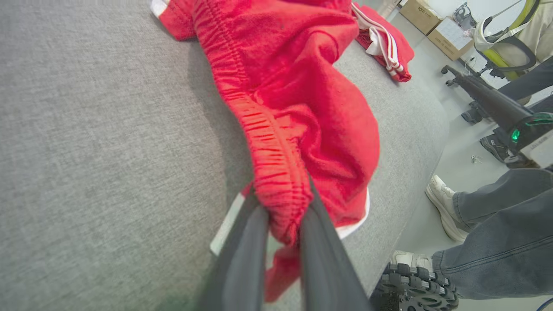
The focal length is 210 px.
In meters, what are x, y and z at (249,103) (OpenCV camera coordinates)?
(-0.016, -0.025, 0.118)

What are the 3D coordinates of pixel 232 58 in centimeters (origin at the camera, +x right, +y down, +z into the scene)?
(-2.7, -5.3, 12.4)

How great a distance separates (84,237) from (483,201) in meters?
0.981

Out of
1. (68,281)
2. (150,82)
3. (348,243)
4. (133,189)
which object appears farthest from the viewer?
(348,243)

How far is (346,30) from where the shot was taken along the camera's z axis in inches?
4.79

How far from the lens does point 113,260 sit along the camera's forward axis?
84mm

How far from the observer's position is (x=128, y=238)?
90 mm

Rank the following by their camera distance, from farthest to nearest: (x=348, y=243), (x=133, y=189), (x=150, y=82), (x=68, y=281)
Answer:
(x=348, y=243) > (x=150, y=82) > (x=133, y=189) > (x=68, y=281)

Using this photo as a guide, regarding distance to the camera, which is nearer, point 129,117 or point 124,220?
point 124,220

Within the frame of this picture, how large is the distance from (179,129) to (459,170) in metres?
1.519

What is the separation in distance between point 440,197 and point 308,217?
96.3cm

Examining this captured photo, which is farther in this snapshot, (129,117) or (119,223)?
(129,117)

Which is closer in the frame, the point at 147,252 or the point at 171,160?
the point at 147,252

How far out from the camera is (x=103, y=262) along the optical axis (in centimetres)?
8.2

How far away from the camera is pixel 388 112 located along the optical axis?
275 mm

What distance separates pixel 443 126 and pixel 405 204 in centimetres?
26.3

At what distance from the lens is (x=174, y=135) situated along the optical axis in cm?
12.1

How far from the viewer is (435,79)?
6.535ft

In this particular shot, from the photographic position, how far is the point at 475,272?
522 mm

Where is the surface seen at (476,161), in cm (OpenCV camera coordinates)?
(130.0, 10.1, 133.4)

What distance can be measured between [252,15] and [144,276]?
0.140 metres

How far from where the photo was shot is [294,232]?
0.072m

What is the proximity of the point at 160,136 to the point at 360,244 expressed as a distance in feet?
0.522
